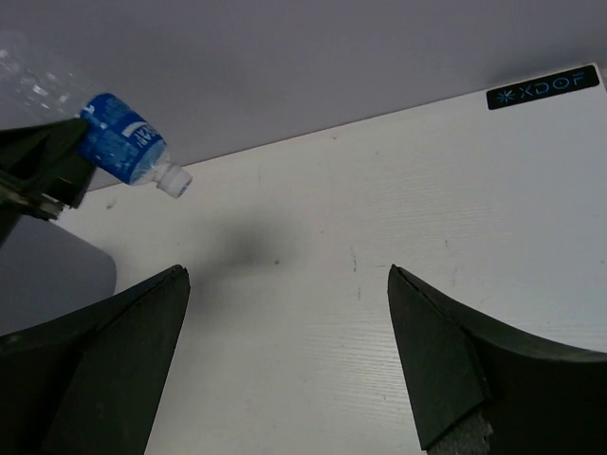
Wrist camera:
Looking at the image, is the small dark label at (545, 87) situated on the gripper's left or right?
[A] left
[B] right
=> B
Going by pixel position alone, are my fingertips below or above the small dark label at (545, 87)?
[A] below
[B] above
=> A
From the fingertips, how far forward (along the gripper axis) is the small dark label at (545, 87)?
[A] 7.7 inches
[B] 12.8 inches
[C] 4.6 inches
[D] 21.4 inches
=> B
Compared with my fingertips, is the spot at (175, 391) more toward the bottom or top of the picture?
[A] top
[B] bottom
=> B
